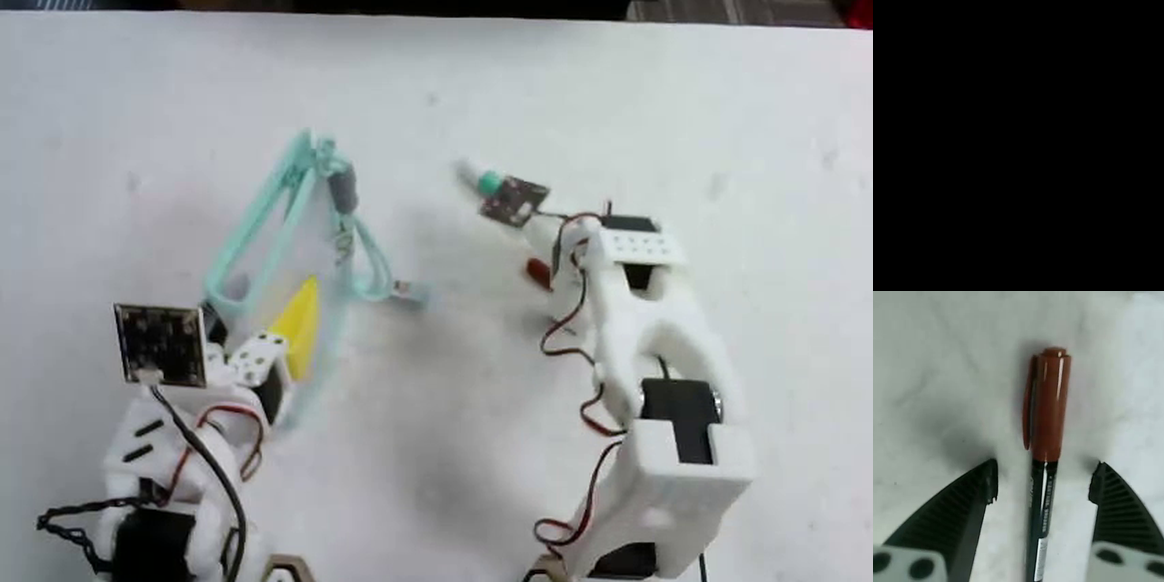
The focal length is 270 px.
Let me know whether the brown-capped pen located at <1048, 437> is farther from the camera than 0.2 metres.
nope

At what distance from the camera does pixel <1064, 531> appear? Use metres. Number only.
0.158

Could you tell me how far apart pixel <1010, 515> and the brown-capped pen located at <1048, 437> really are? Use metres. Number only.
0.054

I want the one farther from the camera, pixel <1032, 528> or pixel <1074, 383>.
pixel <1032, 528>

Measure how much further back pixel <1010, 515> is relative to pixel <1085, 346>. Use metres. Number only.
0.030

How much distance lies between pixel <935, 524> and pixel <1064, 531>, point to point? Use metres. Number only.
0.091

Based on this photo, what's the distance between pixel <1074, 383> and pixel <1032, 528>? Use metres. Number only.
0.079

